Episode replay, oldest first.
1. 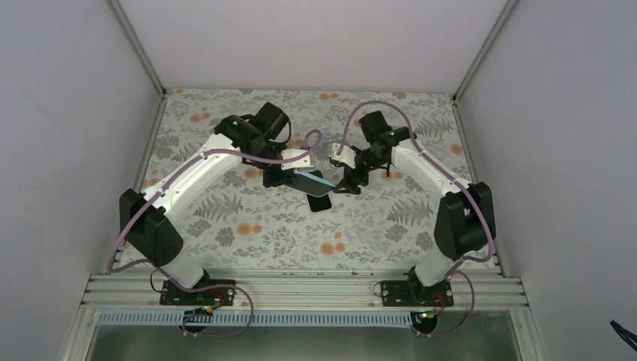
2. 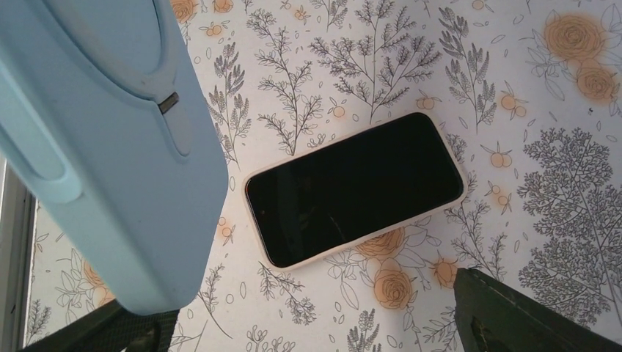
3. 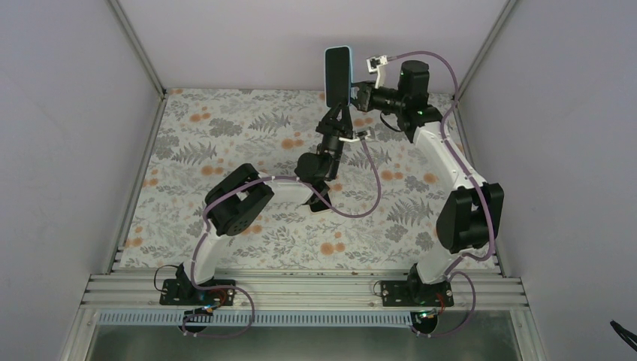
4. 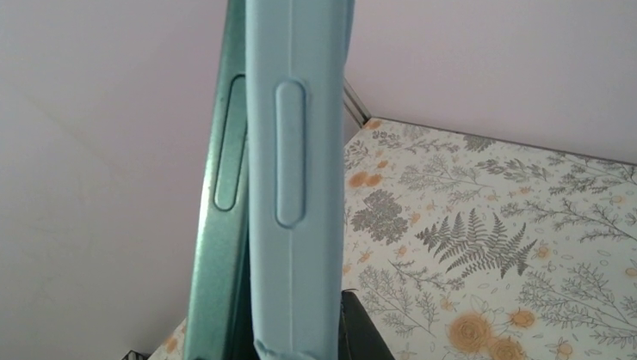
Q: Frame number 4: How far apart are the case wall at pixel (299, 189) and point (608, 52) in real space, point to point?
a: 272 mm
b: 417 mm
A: b: 417 mm
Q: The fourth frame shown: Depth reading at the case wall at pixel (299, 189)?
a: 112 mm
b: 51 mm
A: b: 51 mm
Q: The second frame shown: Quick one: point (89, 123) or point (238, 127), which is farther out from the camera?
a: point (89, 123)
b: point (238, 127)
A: b: point (238, 127)
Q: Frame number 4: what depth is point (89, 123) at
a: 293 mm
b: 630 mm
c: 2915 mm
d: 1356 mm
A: b: 630 mm
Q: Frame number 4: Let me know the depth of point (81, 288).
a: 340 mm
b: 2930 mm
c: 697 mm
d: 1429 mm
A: c: 697 mm
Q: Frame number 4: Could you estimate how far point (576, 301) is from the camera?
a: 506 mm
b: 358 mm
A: b: 358 mm
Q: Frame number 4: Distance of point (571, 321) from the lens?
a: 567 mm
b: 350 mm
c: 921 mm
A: b: 350 mm
